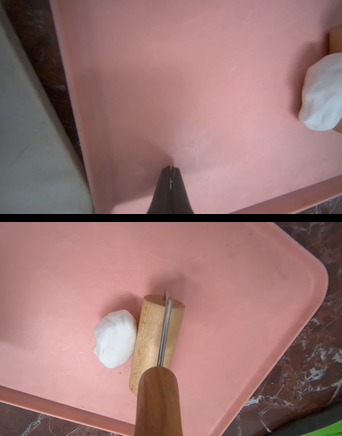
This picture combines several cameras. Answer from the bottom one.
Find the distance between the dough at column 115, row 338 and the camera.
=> 171 millimeters, roughly.
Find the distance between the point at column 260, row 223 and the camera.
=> 184 millimeters, roughly.
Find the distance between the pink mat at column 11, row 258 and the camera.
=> 158 millimeters, roughly.
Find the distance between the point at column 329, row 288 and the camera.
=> 235 millimeters, roughly.
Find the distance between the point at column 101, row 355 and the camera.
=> 180 millimeters, roughly.
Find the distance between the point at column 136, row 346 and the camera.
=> 172 millimeters, roughly.
